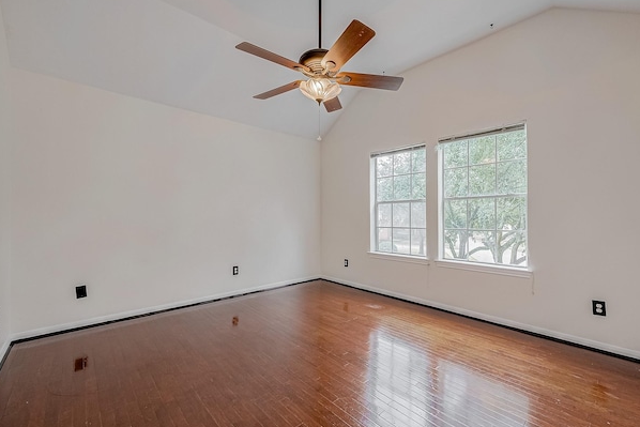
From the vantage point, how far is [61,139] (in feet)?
10.2

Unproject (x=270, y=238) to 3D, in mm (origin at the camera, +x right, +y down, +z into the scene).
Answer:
(-791, 397, 4796)

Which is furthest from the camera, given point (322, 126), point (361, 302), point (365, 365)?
point (322, 126)

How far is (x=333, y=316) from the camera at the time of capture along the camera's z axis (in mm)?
3518

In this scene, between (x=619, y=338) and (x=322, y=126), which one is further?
(x=322, y=126)

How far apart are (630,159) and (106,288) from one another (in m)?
5.19

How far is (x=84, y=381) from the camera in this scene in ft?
7.33

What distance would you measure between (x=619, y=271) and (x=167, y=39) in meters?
4.68

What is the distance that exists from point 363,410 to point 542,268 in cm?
229

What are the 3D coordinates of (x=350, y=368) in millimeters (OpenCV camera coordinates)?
(243, 1225, 2334)

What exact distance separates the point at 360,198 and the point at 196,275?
2635 mm

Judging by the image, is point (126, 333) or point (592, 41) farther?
point (126, 333)

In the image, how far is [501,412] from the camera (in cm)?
179

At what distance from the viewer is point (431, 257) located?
12.4 feet

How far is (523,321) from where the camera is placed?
2996mm

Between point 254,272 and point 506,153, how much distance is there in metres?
3.69

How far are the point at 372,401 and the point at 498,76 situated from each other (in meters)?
3.37

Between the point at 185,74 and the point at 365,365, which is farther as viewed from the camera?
the point at 185,74

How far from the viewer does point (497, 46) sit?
318cm

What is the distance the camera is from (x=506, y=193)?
125 inches

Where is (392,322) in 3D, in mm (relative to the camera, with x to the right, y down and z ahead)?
(808, 1218, 3290)

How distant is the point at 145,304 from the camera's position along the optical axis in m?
3.64

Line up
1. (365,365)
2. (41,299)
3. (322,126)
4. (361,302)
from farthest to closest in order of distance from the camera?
(322,126), (361,302), (41,299), (365,365)
